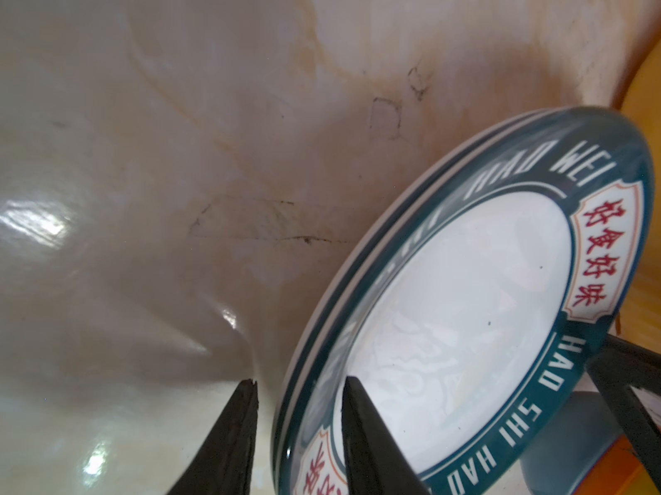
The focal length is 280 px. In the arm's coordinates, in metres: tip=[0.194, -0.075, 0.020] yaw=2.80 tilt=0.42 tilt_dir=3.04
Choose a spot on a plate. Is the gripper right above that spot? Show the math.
Plate: at (455, 302)
Spot straight below the gripper: (293, 399)
Offset right in the image ≈ 0.079 m
Offset up in the image ≈ 0.012 m
Image right, in the arm's axes = (cos(yaw), sin(yaw)) = (cos(2.80), sin(2.80)) = (-0.942, 0.335)
Image up, in the arm's axes = (-sin(yaw), cos(yaw)) = (-0.335, -0.942)
Move = offset right × image right + offset up × image up = 0.079 × (-0.942, 0.335) + 0.012 × (-0.335, -0.942) = (-0.078, 0.015) m
New position = tip + move = (0.194, -0.075) + (-0.078, 0.015) = (0.116, -0.060) m
Length of the move = √((-0.078)² + 0.015²) = 0.079 m
Lined up (within 0.02 m)? 0.079 ≥ 0.02, so no
